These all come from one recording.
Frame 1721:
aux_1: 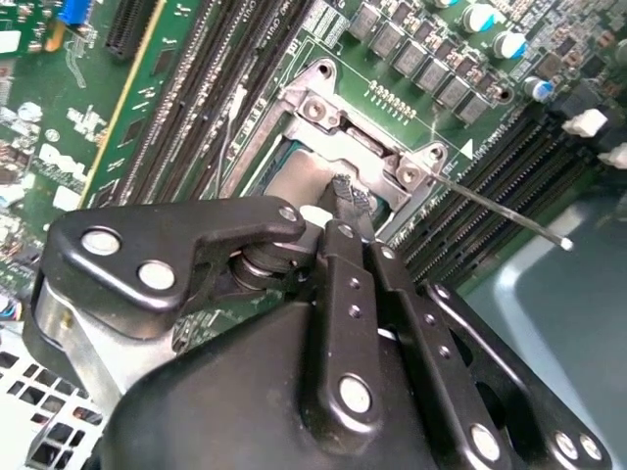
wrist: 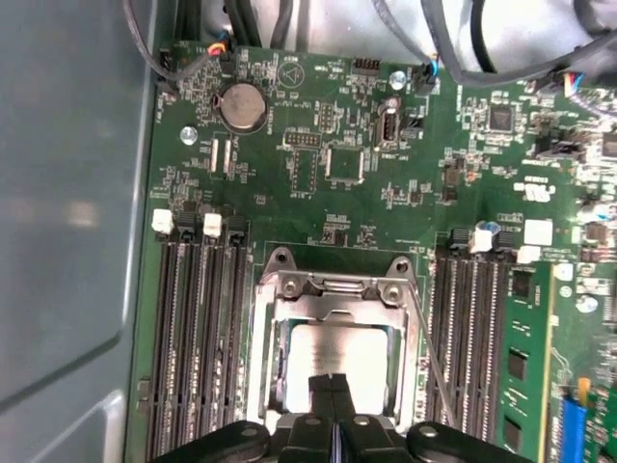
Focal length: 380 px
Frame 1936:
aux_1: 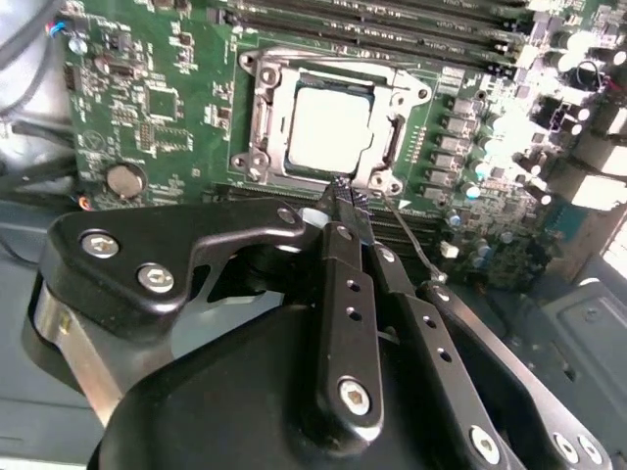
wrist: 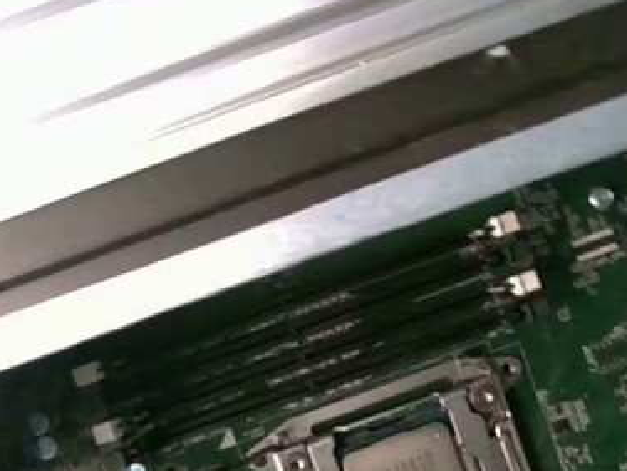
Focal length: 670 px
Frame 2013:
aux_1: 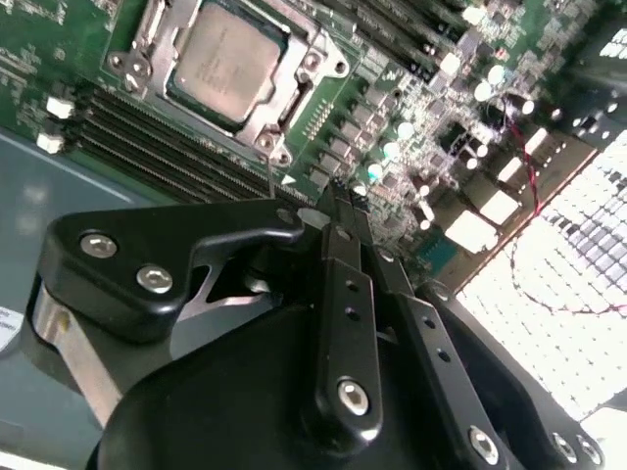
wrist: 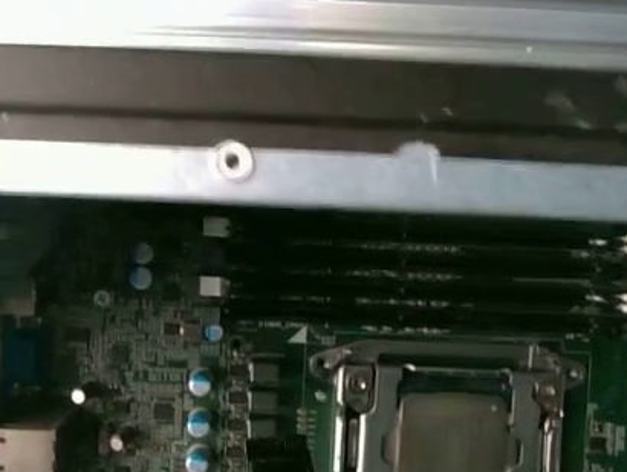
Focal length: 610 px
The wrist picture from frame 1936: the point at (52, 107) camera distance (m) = 0.270
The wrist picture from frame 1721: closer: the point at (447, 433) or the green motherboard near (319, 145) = point at (447, 433)
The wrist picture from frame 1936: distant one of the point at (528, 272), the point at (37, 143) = point at (37, 143)
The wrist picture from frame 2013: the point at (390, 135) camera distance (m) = 0.076
